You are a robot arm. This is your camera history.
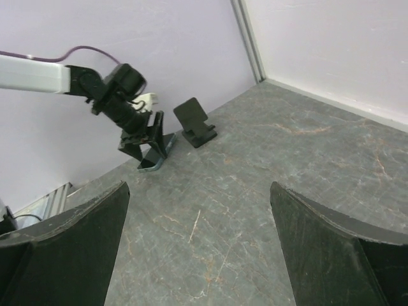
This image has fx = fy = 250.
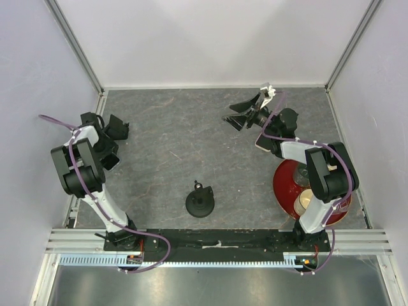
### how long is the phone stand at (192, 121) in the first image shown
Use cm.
11.3

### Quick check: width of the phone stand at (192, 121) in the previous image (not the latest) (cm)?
7.1

